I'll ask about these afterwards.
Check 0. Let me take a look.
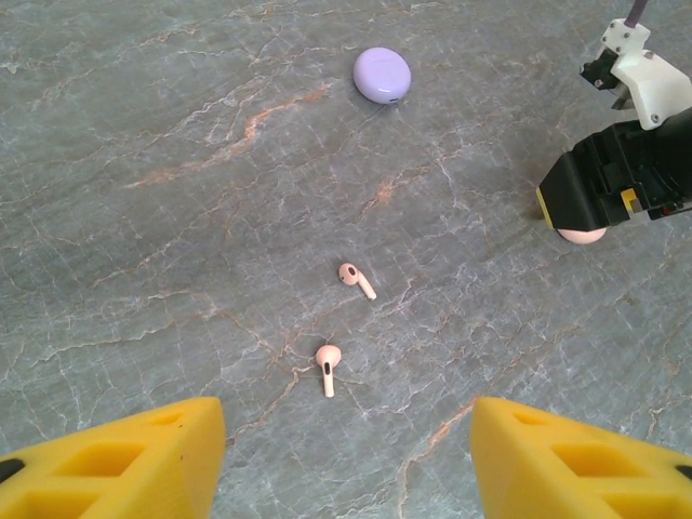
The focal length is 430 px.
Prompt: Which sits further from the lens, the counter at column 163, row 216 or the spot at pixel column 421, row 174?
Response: The spot at pixel column 421, row 174

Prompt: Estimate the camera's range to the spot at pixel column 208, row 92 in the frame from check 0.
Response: About 32.2 cm

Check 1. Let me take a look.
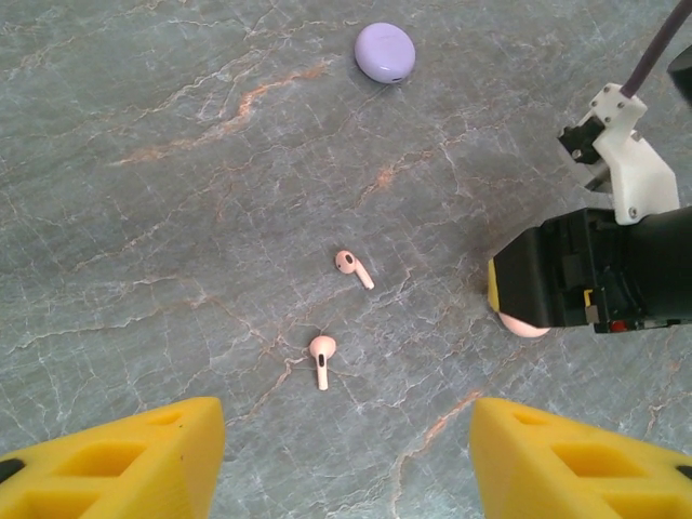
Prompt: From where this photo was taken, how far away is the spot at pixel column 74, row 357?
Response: About 23.4 cm

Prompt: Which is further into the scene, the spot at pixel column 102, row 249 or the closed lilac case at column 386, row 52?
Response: The closed lilac case at column 386, row 52

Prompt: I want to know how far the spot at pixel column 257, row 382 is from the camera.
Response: About 25.7 cm

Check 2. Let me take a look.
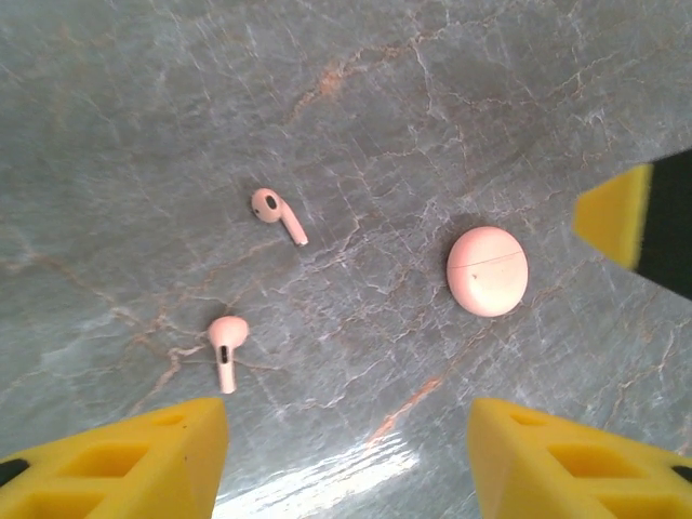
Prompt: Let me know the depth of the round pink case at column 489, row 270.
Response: About 22.4 cm

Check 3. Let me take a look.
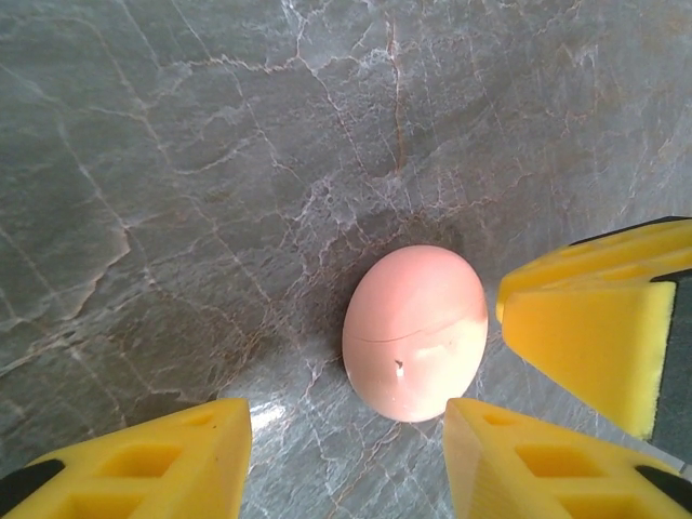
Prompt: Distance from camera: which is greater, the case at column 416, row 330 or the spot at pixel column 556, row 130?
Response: The spot at pixel column 556, row 130

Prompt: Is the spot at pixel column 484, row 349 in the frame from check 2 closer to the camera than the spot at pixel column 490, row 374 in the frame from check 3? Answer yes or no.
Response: No

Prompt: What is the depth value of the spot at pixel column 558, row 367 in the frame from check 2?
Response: About 26.9 cm

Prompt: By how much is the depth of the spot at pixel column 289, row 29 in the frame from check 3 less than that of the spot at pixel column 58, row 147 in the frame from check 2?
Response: 6.7 cm

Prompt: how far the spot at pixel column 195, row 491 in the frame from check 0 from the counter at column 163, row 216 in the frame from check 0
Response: About 23.8 cm

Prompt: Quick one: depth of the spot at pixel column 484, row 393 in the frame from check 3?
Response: About 16.7 cm

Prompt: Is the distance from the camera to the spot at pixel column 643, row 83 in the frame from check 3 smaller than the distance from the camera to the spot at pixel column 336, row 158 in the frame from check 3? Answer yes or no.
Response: No

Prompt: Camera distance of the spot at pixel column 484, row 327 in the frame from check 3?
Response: About 12.5 cm

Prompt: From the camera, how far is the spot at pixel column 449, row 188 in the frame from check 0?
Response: About 35.4 cm

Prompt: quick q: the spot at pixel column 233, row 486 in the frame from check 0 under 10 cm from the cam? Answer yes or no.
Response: No

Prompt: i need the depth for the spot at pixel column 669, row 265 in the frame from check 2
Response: About 13.1 cm

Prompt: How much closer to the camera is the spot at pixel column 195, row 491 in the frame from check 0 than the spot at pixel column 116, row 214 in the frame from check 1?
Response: 18.2 cm

